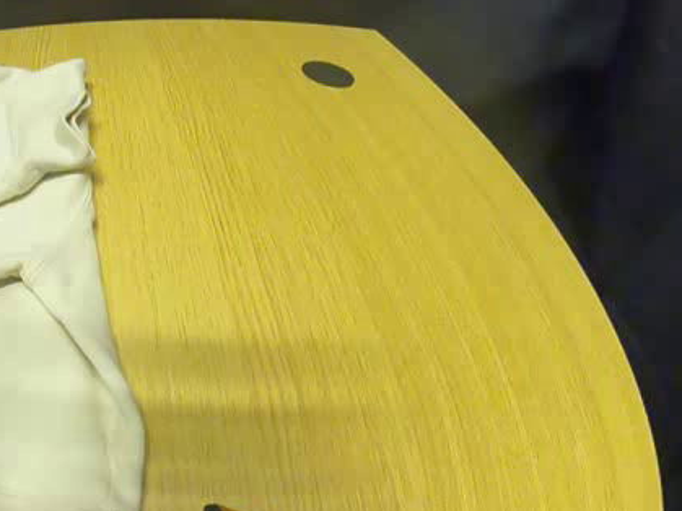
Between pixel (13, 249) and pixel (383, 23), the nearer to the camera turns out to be pixel (13, 249).
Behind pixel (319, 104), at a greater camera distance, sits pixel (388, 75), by 91 millimetres.
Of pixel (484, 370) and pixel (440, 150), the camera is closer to pixel (484, 370).
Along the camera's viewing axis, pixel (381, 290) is 337 millimetres out.
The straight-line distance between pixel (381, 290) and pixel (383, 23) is 487 millimetres.
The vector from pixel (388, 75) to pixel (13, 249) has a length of 460 millimetres.
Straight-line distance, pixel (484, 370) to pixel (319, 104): 296 millimetres.
